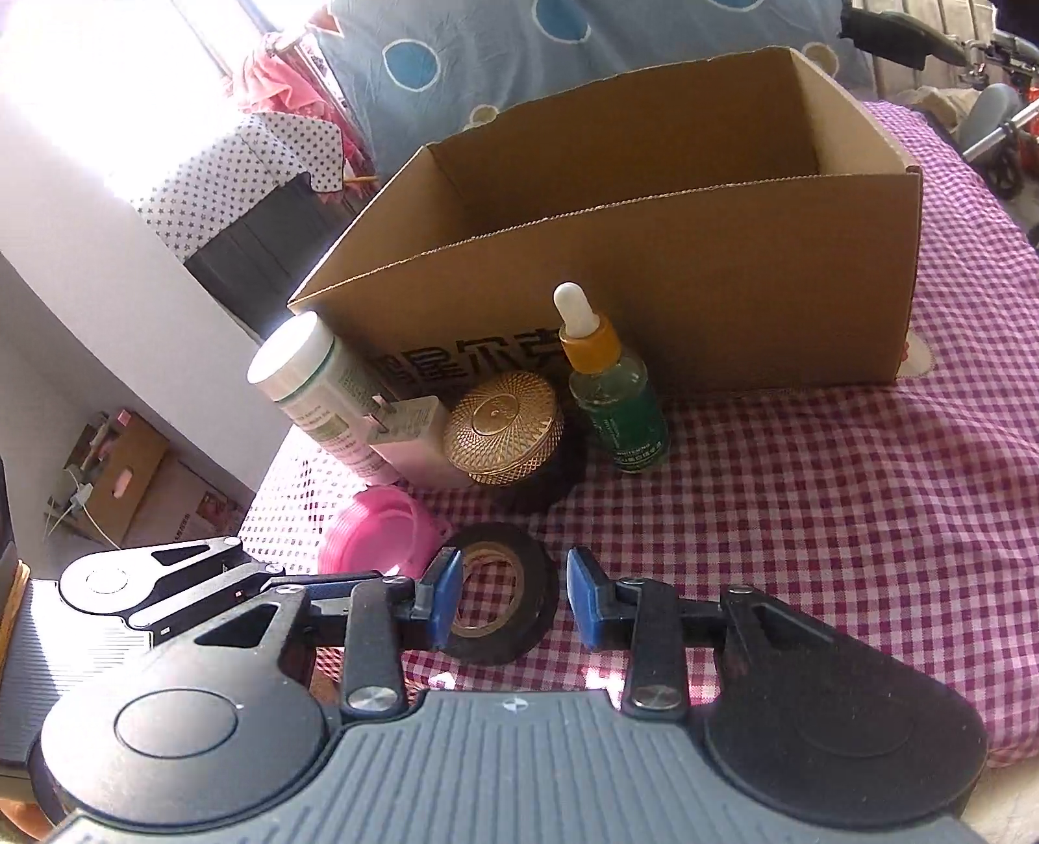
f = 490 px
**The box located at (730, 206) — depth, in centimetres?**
13.3 centimetres

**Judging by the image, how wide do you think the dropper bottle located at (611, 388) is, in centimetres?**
2.9 centimetres

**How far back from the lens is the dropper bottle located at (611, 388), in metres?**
0.175 metres

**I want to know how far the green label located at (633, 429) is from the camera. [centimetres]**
18.7 centimetres

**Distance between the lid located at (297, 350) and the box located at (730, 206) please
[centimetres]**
19.1 centimetres

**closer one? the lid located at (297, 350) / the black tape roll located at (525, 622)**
the black tape roll

